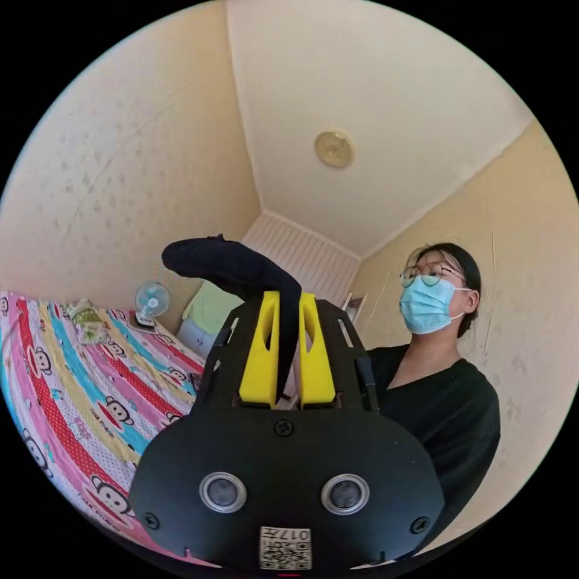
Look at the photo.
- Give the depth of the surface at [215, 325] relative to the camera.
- Close to 1.948 m.
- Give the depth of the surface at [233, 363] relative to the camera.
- Close to 0.071 m.
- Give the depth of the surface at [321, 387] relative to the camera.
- Close to 0.064 m.
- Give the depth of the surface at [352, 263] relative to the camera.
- Close to 2.487 m.
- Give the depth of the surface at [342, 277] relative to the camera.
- Close to 2.452 m.
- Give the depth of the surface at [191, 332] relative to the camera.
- Close to 1.903 m.
